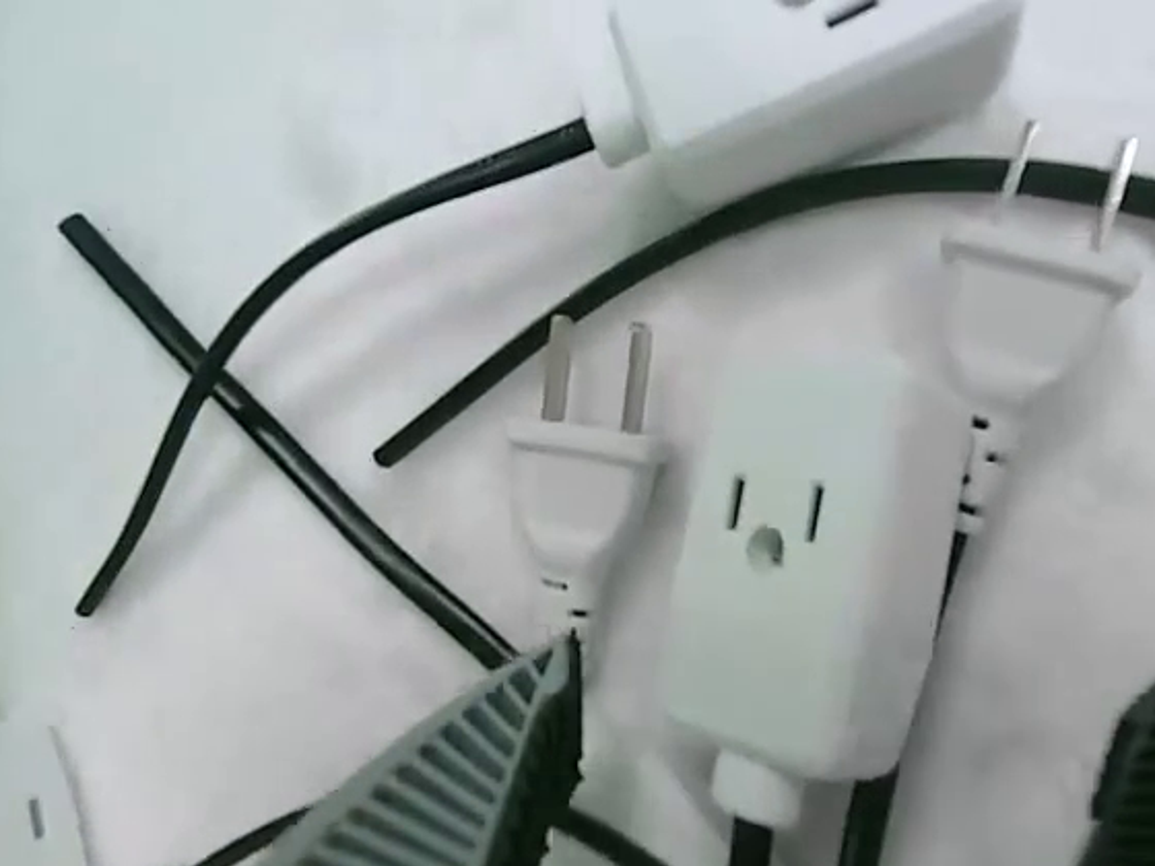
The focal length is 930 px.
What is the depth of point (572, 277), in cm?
14.7
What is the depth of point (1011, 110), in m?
0.130
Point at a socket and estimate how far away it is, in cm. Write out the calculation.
Pixel: (790, 557)
Opposite edges: (764, 824), (852, 351)
Size in pixels = √((852 - 764)² + (824 - 351)²) = 481 px
True size ≈ 5.8 cm
Distance = focal length · true size / size in pixels = 930 · 5.8 / 481 = 11.2 cm
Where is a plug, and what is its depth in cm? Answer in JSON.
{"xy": [584, 475], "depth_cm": 13.4}
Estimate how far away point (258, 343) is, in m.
0.164
